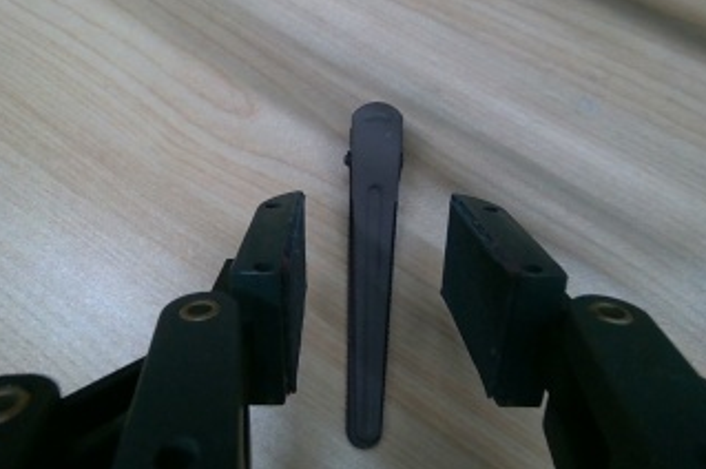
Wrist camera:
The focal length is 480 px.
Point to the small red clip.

Not in view

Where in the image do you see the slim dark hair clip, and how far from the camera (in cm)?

(372,284), 11.2cm

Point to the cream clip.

No cream clip in view

